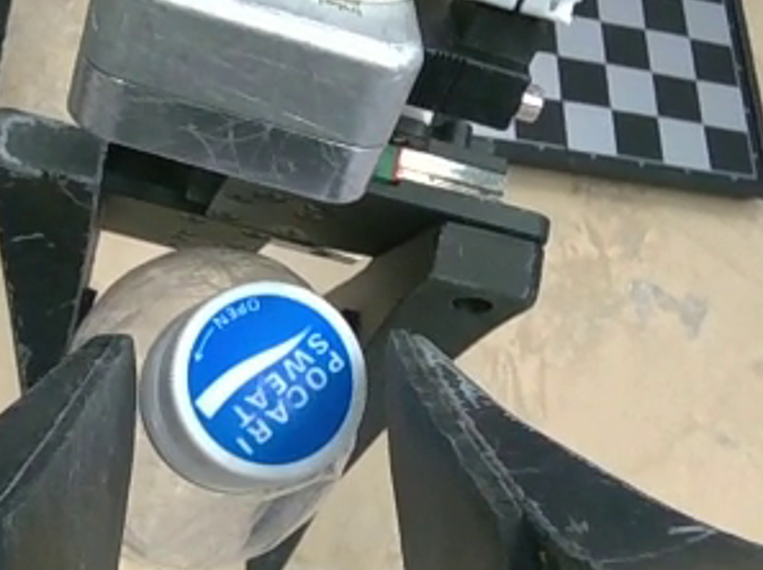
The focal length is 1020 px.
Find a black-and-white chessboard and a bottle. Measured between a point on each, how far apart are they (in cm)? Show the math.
Black-and-white chessboard: at (646, 80), depth ~ 69.3 cm
Bottle: at (253, 363), depth ~ 14.5 cm
Gap in the image plane ~ 28.8 cm
Depth gap = 69.3 - 14.5 = 54.8 cm
Total distance = sqrt(gap in the image plane**2 + depth gap**2) = sqrt(28.8**2 + 54.8**2) = 61.9 cm
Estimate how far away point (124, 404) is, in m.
0.134
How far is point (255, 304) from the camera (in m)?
0.147
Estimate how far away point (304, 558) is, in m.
0.533
